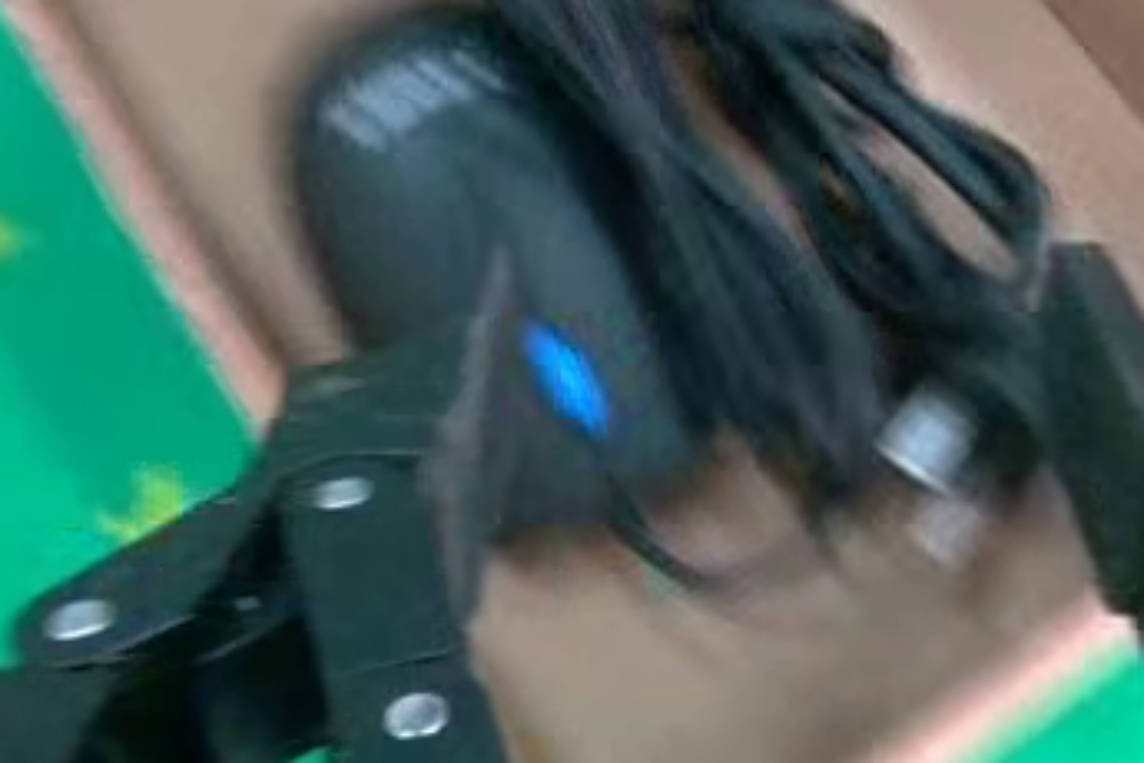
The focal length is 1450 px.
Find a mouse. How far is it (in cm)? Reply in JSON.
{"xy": [445, 167], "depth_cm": 24.3}
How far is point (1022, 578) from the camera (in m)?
0.260
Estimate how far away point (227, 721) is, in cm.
10.6
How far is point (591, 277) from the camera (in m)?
0.241
